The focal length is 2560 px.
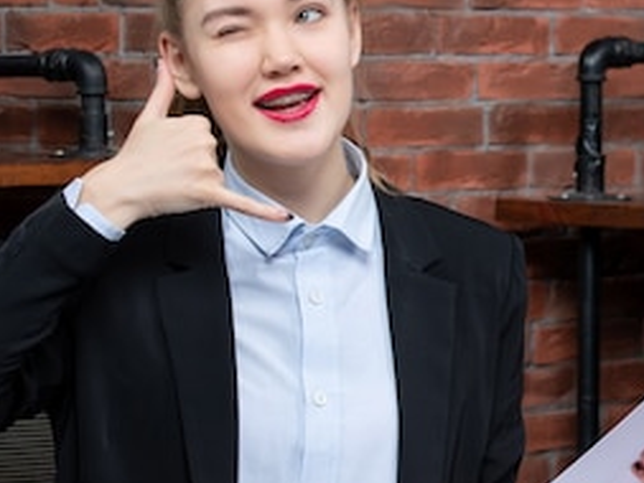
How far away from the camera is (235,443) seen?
95.8 inches

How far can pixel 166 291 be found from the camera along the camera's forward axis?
2.47 metres

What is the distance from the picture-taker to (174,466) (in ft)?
8.05

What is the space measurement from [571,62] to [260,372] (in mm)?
1450

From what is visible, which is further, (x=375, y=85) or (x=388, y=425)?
(x=375, y=85)

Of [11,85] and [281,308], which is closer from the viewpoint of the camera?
[281,308]

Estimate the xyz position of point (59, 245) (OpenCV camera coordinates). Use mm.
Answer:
(-232, 4, 2294)

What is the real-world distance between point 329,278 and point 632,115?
4.85ft

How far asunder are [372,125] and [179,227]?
1.07m

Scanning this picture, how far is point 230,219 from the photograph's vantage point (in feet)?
8.22

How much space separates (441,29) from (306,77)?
49.7 inches

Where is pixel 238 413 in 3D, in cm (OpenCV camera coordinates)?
(-8, 16, 244)

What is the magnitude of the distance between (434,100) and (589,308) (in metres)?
0.39

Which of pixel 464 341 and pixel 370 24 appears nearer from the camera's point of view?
pixel 464 341

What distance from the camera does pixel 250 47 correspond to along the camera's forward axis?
2.41m

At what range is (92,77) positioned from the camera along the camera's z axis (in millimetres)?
3443

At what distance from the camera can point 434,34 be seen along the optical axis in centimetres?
362

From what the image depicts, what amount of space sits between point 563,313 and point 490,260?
3.99 feet

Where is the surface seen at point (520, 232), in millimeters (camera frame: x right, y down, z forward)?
(291, -13, 3749)

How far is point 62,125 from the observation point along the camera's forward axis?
369 centimetres

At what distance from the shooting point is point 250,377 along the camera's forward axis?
2.47 meters
